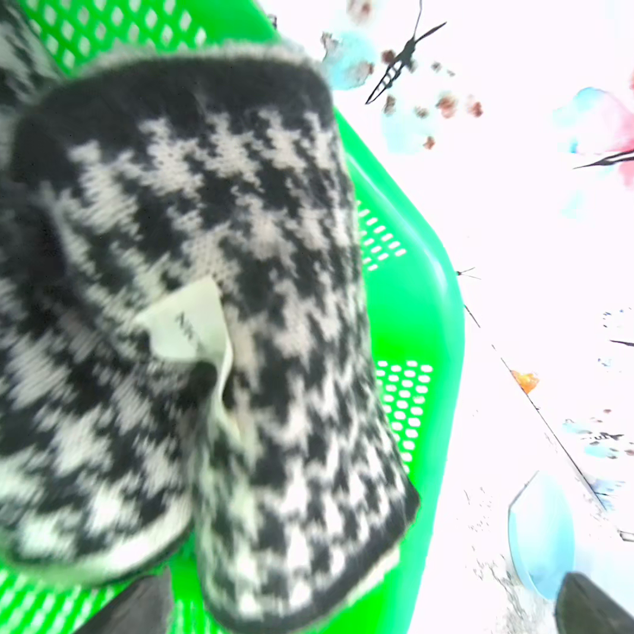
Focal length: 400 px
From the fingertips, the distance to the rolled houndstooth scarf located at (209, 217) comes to 10.1 cm.
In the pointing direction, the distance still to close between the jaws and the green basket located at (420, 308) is 19.3 cm.
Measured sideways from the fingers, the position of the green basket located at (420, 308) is 4.5 cm to the right.
